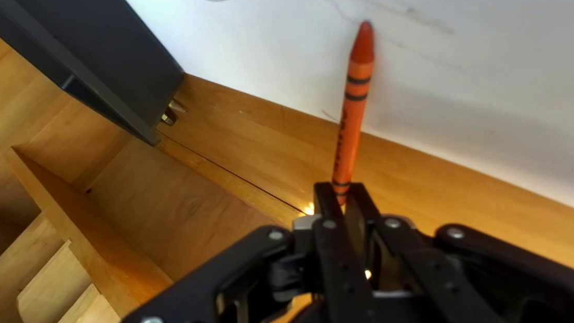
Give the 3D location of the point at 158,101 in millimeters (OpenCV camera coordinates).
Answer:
(-80, -37, 234)

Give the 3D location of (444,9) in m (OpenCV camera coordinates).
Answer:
(0.038, -0.036, 0.092)

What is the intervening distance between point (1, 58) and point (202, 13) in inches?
23.18

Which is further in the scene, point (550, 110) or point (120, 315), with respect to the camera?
point (120, 315)

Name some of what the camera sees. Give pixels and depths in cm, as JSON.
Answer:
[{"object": "orange crayon", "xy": [352, 120], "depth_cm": 13.9}]

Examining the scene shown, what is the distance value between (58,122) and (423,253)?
0.608m

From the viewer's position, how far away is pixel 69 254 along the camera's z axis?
351mm

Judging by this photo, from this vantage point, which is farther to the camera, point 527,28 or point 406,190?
point 406,190

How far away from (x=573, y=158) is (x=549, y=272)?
32 millimetres

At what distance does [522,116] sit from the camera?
10.6 centimetres

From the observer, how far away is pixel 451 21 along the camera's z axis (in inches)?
3.70

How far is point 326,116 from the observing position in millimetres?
176

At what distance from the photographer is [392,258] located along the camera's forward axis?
113mm

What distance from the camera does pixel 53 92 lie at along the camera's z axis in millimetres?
612

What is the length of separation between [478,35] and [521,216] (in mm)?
85

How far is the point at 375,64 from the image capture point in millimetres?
125

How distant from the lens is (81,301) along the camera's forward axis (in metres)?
0.306

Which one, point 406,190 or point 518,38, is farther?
point 406,190
